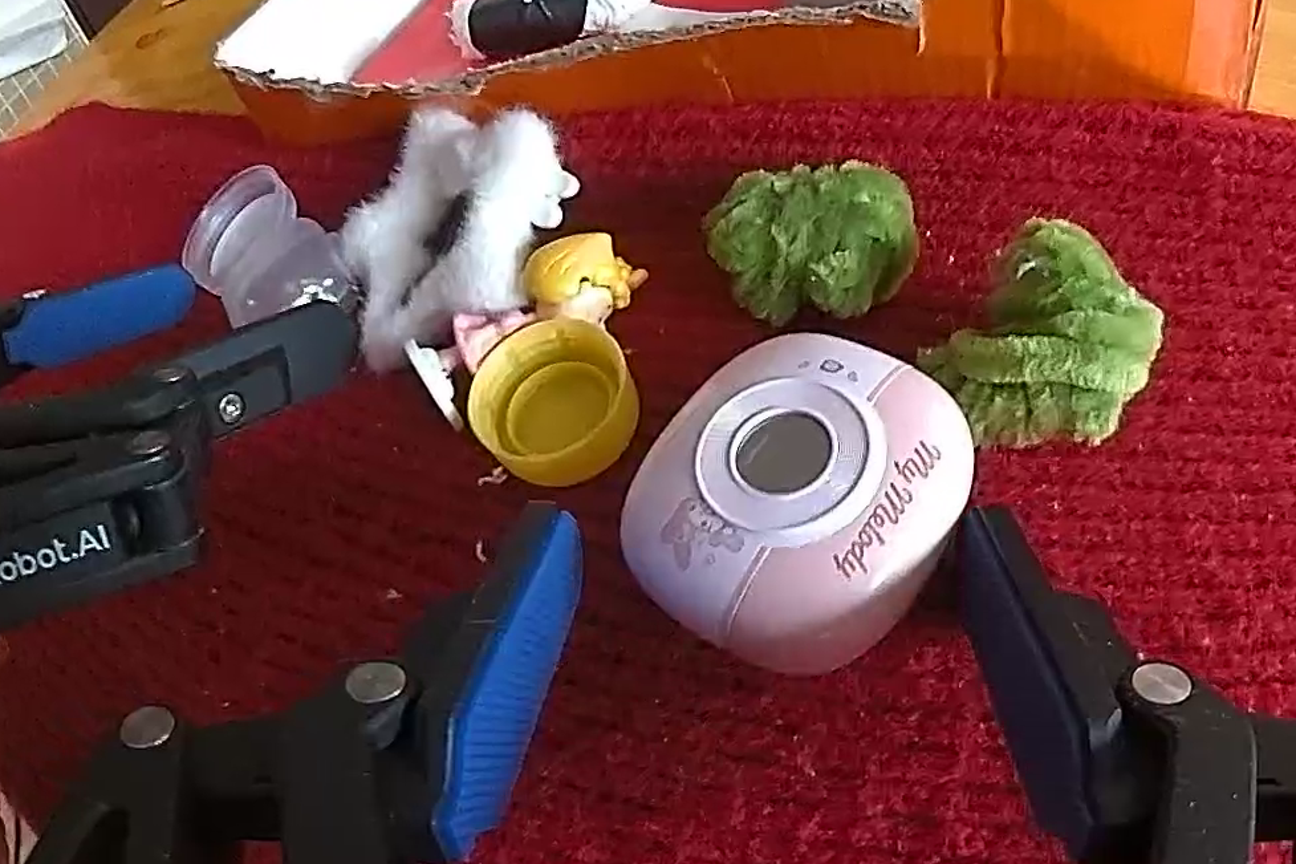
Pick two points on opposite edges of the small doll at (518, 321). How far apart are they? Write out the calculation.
Real span: about 4.4 cm
Opposite edges: (426, 387), (616, 253)
Apparent span = sqrt((616 - 426)^2 + (387 - 253)^2) = 232 px
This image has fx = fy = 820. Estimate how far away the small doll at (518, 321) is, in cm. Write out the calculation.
Distance from the camera = focal length * real span / apparent span = 820 * 4.4 / 232 = 15.6 cm
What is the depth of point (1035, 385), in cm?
11.8
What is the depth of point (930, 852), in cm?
9.3
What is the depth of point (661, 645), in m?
0.12
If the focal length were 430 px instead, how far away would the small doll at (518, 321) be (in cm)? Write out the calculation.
Distance from the camera = focal length * real span / apparent span = 430 * 4.4 / 232 = 8.2 cm
